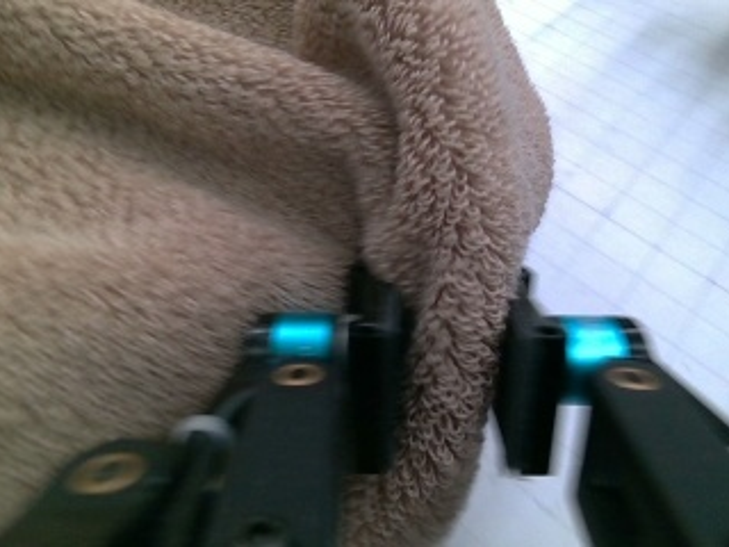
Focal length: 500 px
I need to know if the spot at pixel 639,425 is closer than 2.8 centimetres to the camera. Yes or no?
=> no
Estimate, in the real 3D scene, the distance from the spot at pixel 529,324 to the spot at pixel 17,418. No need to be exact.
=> 9 centimetres
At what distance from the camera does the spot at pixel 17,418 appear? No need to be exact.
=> 9 centimetres
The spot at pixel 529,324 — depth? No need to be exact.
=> 8 centimetres
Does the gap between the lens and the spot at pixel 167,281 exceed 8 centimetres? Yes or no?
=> yes
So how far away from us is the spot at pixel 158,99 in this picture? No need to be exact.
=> 10 centimetres
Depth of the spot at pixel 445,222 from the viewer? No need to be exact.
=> 9 centimetres
